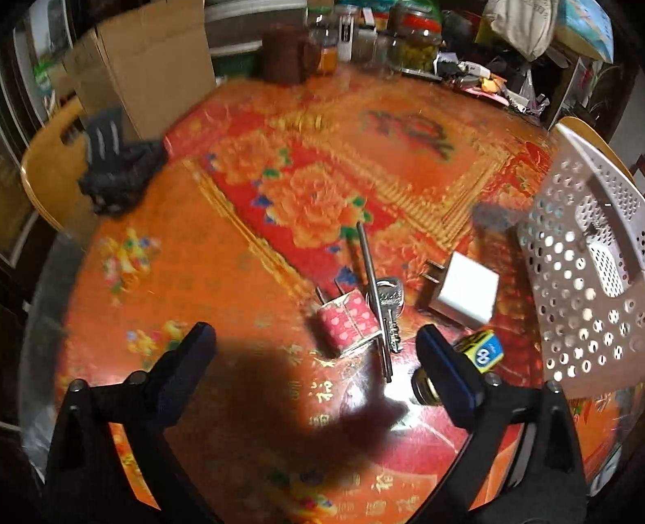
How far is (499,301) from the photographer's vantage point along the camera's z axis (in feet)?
0.579

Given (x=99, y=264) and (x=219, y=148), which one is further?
(x=219, y=148)

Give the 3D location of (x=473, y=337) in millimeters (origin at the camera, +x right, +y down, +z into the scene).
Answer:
(102, 52, 143)

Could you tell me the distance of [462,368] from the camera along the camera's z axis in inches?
2.87

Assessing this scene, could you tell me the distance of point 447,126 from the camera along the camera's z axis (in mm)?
315

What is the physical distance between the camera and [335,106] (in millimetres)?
320

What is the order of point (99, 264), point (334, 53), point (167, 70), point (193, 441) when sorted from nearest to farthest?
point (193, 441) < point (99, 264) < point (167, 70) < point (334, 53)

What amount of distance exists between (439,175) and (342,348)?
223 millimetres

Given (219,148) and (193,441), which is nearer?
(193,441)

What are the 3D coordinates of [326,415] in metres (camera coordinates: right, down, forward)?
(0.003, 0.097, 0.138)

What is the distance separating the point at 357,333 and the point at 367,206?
0.128 m

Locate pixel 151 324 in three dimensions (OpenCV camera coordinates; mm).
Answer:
(-132, 50, 158)

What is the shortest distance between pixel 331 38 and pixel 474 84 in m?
0.340

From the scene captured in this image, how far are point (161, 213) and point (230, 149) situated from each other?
11.3 centimetres

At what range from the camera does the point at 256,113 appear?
0.307 meters

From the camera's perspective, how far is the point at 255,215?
0.212 metres

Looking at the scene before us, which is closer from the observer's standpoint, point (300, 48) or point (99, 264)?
point (99, 264)

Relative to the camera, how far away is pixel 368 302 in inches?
6.61

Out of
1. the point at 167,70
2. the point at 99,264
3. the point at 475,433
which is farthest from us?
the point at 167,70

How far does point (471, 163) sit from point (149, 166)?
15.46 inches

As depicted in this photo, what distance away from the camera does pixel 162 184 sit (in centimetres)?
23.2

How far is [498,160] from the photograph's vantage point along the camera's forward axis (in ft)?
0.925

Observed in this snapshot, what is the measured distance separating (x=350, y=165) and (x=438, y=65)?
436 millimetres
